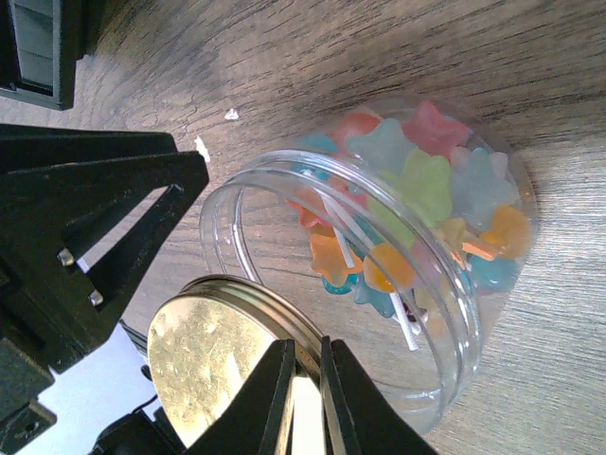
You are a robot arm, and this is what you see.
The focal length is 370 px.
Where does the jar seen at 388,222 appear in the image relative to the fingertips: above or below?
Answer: above
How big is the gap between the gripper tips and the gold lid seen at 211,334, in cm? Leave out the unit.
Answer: 3.2
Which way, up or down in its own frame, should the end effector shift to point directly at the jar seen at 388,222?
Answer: up
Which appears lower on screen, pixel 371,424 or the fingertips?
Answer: pixel 371,424
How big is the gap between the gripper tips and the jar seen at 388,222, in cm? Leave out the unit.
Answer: 4.1
